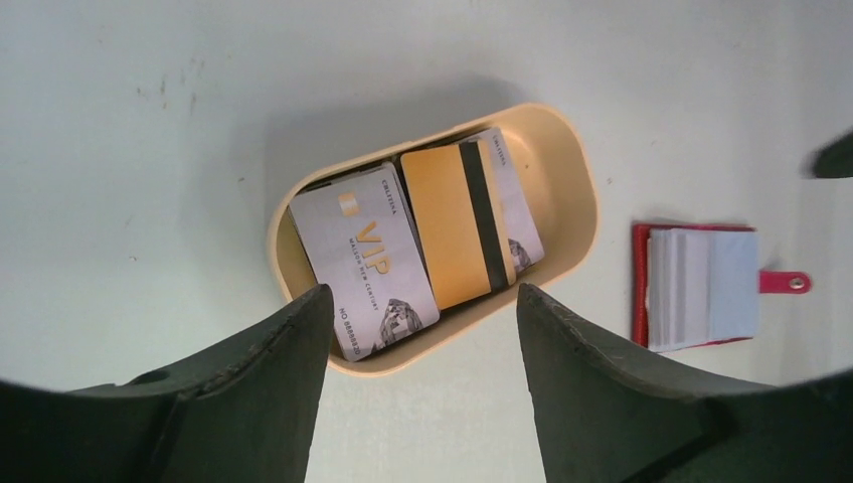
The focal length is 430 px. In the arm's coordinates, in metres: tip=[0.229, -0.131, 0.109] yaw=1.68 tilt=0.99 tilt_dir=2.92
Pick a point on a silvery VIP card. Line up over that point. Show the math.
Silvery VIP card: pixel (367, 264)
Going straight down, the gripper lands at: (360, 283)
Gap right in the picture: about 0.004 m
Gap up in the picture: about 0.010 m
Picture right, in the arm's axes = (cos(yaw), sin(yaw)) = (cos(1.68), sin(1.68)) = (-0.109, 0.994)
Picture up, in the arm's axes = (-sin(yaw), cos(yaw)) = (-0.994, -0.109)
Move = gap right * picture right + gap up * picture up = 0.004 * (-0.109, 0.994) + 0.010 * (-0.994, -0.109) = (-0.010, 0.003) m
New position = tip + move = (0.229, -0.131) + (-0.010, 0.003) = (0.219, -0.128) m
Length of the move = sqrt((-0.010)^2 + 0.003^2) = 0.010 m
Lined up already (within 0.02 m)? 0.010 < 0.02, so yes
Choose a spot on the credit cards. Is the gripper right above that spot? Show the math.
Credit cards: pixel (458, 226)
Going straight down, the gripper lands at: (360, 283)
Gap right in the picture: about 0.056 m
Gap up in the picture: about 0.029 m
Picture right, in the arm's axes = (cos(yaw), sin(yaw)) = (cos(1.68), sin(1.68)) = (-0.109, 0.994)
Picture up, in the arm's axes = (-sin(yaw), cos(yaw)) = (-0.994, -0.109)
Move = gap right * picture right + gap up * picture up = 0.056 * (-0.109, 0.994) + 0.029 * (-0.994, -0.109) = (-0.035, 0.053) m
New position = tip + move = (0.229, -0.131) + (-0.035, 0.053) = (0.194, -0.078) m
Length of the move = sqrt((-0.035)^2 + 0.053^2) = 0.064 m
Lined up (within 0.02 m)? 0.064 >= 0.02, so no
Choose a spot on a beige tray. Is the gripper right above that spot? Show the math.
Beige tray: pixel (575, 191)
Going straight down, the gripper lands at: (360, 283)
Gap right in the picture: about 0.139 m
Gap up in the picture: about 0.053 m
Picture right, in the arm's axes = (cos(yaw), sin(yaw)) = (cos(1.68), sin(1.68)) = (-0.109, 0.994)
Picture up, in the arm's axes = (-sin(yaw), cos(yaw)) = (-0.994, -0.109)
Move = gap right * picture right + gap up * picture up = 0.139 * (-0.109, 0.994) + 0.053 * (-0.994, -0.109) = (-0.068, 0.132) m
New position = tip + move = (0.229, -0.131) + (-0.068, 0.132) = (0.161, 0.001) m
Length of the move = sqrt((-0.068)^2 + 0.132^2) = 0.148 m
Lined up (within 0.02 m)? 0.148 >= 0.02, so no
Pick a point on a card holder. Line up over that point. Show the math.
Card holder: pixel (699, 287)
Going straight down, the gripper lands at: (360, 283)
Gap right in the picture: about 0.289 m
Gap up in the picture: about -0.014 m
Picture right, in the arm's axes = (cos(yaw), sin(yaw)) = (cos(1.68), sin(1.68)) = (-0.109, 0.994)
Picture up, in the arm's axes = (-sin(yaw), cos(yaw)) = (-0.994, -0.109)
Move = gap right * picture right + gap up * picture up = 0.289 * (-0.109, 0.994) + (-0.014) * (-0.994, -0.109) = (-0.018, 0.289) m
New position = tip + move = (0.229, -0.131) + (-0.018, 0.289) = (0.211, 0.158) m
Length of the move = sqrt((-0.018)^2 + 0.289^2) = 0.290 m
Lined up already (within 0.02 m)? 0.290 >= 0.02, so no
